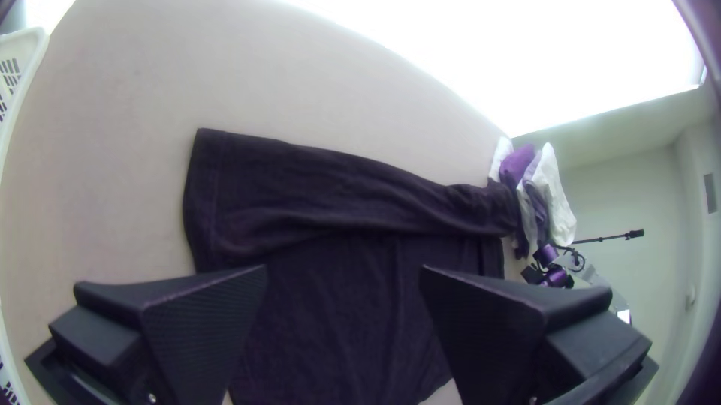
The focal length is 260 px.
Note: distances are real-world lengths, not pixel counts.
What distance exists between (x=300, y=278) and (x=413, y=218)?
7.19 inches

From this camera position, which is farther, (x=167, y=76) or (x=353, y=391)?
(x=353, y=391)

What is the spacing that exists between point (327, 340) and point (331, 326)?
0.02m

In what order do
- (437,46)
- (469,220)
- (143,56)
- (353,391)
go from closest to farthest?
(143,56) < (353,391) < (469,220) < (437,46)

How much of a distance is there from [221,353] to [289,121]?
0.27 metres

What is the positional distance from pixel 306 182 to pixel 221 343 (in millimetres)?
224

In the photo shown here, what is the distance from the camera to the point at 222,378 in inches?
2.65

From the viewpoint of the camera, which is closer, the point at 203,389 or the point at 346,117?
the point at 203,389

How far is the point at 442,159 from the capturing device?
0.46 meters

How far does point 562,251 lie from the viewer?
506mm

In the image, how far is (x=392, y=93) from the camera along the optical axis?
40.7 centimetres

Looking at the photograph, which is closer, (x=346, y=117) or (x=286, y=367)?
(x=286, y=367)

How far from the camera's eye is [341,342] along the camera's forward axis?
278 millimetres

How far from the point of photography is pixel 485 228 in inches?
18.64

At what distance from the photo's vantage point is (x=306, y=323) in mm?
258

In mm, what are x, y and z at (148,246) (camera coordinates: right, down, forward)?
(-173, 35, 182)

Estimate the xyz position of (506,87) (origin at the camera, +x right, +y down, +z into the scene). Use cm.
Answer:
(56.8, -41.6, 69.4)

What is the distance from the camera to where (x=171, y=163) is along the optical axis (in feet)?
0.67

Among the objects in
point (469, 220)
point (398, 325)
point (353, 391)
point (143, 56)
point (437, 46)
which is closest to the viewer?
point (143, 56)

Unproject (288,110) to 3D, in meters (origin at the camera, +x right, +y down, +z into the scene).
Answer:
(-0.064, -0.114, 0.287)

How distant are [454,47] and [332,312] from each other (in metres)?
0.70

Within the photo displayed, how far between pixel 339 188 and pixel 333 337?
0.18 m

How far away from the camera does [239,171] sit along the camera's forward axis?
23.8 centimetres
